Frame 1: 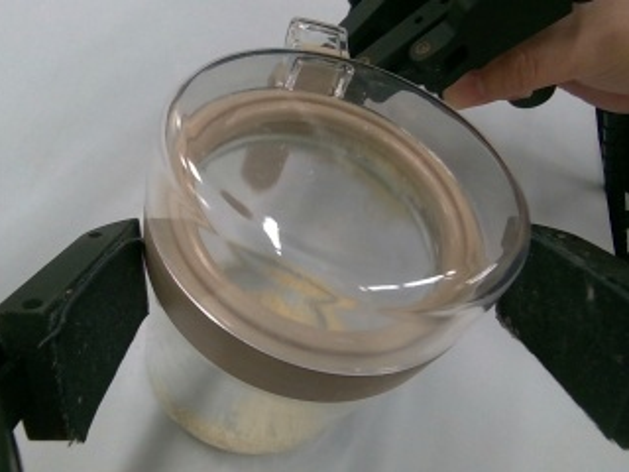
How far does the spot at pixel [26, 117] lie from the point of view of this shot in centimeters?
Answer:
Roughly 19.1 centimetres
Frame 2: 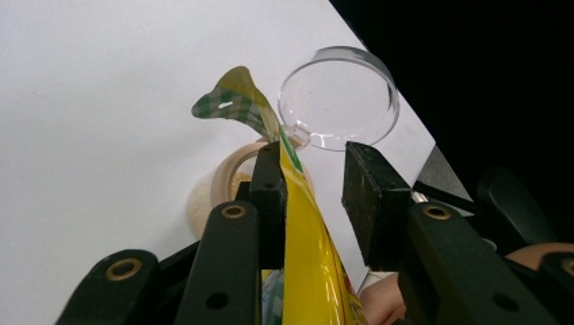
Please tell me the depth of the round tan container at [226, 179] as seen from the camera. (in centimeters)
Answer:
Roughly 20.0 centimetres
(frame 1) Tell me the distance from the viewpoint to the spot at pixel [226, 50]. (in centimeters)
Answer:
Roughly 26.6 centimetres
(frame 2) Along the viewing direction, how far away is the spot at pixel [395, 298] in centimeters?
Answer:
Roughly 15.6 centimetres
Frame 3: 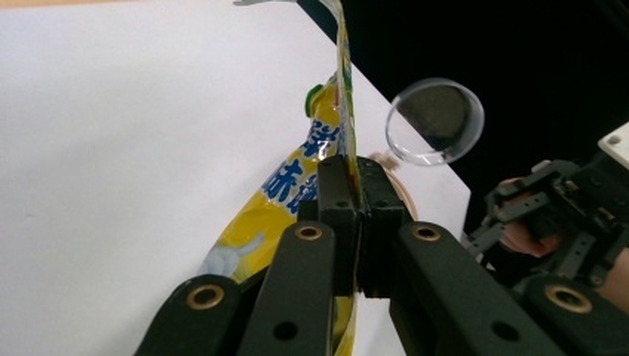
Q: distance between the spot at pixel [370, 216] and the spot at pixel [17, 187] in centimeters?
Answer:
Roughly 23.8 centimetres
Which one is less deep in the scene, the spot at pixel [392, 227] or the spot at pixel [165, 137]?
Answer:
The spot at pixel [392, 227]
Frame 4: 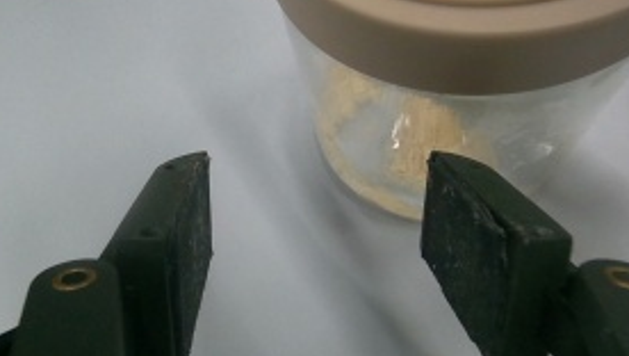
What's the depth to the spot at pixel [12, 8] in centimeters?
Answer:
Roughly 21.8 centimetres
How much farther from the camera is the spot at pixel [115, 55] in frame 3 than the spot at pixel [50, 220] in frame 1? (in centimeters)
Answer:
12.8 centimetres
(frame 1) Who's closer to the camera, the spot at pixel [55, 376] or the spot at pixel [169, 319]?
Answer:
The spot at pixel [55, 376]
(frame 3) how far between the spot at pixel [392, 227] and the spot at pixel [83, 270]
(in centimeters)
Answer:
Roughly 21.1 centimetres
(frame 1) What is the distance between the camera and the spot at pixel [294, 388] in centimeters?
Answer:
Roughly 7.7 centimetres
